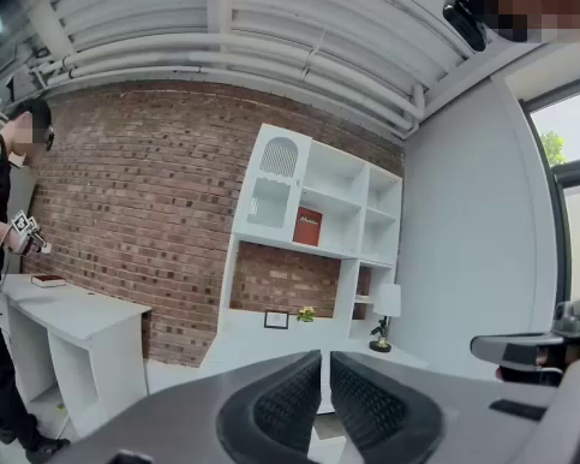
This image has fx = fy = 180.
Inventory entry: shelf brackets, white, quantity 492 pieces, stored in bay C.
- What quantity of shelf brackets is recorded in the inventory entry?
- 492 pieces
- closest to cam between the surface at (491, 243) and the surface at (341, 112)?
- The surface at (491, 243), it seems.
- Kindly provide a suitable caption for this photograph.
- A gripper's view of white furniture against a brick wall.
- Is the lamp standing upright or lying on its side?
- The lamp is standing upright.
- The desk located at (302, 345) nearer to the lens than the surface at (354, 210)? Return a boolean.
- True
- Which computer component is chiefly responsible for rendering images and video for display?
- The graphics processing unit (GPU)
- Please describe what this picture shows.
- A wide-angle view from behind a dark gripper shows a room with a brick wall, white shelving, a white desk, a table lamp and a person standing at the left edge.
